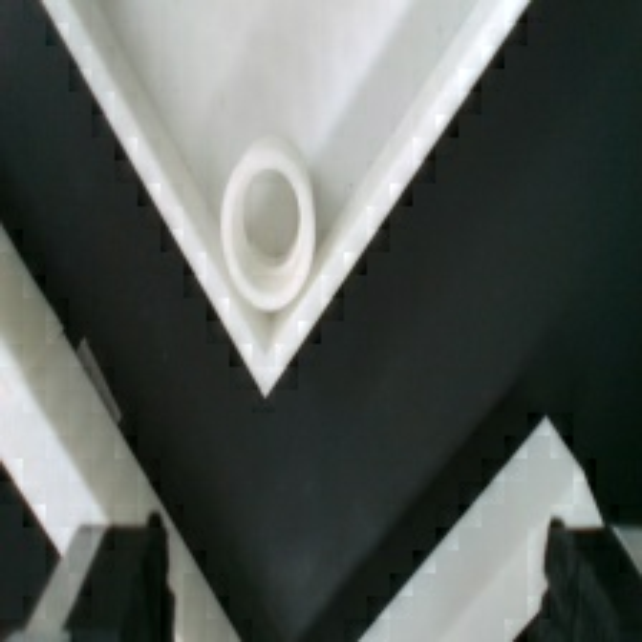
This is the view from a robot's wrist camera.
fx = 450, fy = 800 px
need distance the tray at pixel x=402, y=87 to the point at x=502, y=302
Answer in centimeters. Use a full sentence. A string stretched from the tray at pixel x=402, y=87 to the point at x=502, y=302 would measure 6.8 cm.
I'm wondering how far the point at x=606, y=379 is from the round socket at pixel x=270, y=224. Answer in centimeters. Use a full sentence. Taking depth into account, the round socket at pixel x=270, y=224 and the point at x=606, y=379 are 15.3 cm apart.
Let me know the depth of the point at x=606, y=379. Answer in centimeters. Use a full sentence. The estimated depth of the point at x=606, y=379 from the camera is 20.3 cm.
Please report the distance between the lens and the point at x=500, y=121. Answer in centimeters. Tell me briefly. The point at x=500, y=121 sits 18.1 cm from the camera.
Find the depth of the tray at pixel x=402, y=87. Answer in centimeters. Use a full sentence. The camera sees the tray at pixel x=402, y=87 at a depth of 17.5 cm.
